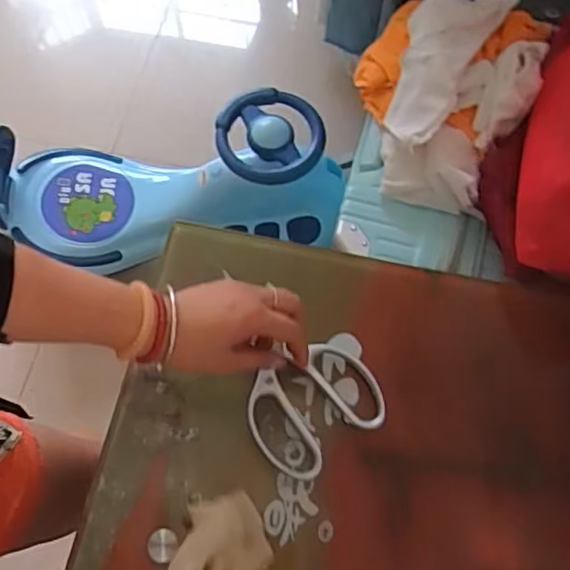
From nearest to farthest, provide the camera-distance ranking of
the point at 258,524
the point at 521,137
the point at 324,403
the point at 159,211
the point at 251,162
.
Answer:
1. the point at 258,524
2. the point at 324,403
3. the point at 521,137
4. the point at 251,162
5. the point at 159,211

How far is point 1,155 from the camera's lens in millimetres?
1115

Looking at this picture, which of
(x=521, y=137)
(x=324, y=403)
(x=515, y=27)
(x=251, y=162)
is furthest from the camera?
(x=251, y=162)

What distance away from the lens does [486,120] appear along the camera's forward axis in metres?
0.66

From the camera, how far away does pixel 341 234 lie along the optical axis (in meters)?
0.68

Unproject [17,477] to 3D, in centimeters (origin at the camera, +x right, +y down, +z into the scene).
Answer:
(-24.7, 17.8, 56.7)

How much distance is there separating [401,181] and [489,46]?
18.8 centimetres

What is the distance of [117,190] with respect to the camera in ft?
4.00

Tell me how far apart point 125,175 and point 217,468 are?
2.593 ft

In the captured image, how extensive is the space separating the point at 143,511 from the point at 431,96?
0.49 metres

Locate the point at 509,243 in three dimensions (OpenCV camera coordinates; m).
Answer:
(0.225, -0.042, 0.618)

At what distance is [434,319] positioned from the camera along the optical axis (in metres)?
0.59

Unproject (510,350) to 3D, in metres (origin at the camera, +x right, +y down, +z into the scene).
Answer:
(0.215, 0.062, 0.589)

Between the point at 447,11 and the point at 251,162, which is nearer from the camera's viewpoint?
the point at 447,11

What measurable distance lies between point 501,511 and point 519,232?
0.25 meters

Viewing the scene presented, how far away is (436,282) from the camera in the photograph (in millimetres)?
601

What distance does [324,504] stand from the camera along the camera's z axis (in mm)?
523

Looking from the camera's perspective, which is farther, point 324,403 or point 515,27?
point 515,27

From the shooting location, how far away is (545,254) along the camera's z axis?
57.2 centimetres

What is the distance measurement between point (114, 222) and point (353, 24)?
576 millimetres

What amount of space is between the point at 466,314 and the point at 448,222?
0.13 metres

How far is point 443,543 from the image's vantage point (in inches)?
20.10

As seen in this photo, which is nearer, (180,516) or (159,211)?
(180,516)
